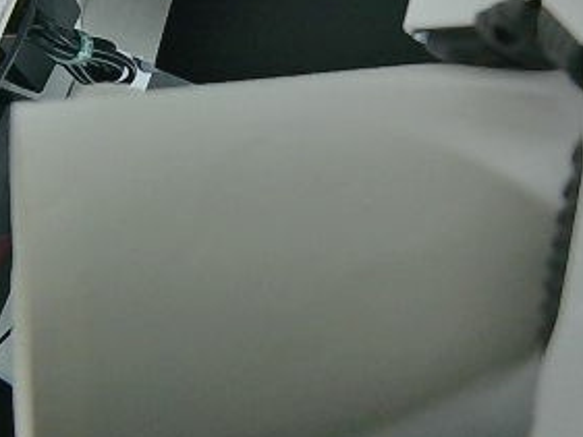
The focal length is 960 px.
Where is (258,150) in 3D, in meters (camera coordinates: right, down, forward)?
(-0.004, -0.008, 0.108)

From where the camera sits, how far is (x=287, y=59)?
785 millimetres

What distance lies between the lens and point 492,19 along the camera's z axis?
0.381 ft

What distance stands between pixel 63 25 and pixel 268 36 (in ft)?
0.55

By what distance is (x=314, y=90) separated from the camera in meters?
0.12

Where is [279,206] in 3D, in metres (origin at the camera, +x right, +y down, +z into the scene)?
(-0.001, -0.001, 0.105)

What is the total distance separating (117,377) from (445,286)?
0.04 meters

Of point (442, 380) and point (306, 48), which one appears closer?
point (442, 380)

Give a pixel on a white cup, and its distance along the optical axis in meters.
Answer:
[260,290], 0.101 meters

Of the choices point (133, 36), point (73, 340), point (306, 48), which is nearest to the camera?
point (73, 340)

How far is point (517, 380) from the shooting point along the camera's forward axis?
0.344 feet

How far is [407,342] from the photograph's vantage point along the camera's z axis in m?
0.10

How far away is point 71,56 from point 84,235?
0.63 meters

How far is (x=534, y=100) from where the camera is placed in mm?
111

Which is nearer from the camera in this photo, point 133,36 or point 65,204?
point 65,204

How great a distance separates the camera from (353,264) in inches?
4.03

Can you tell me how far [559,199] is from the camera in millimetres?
105
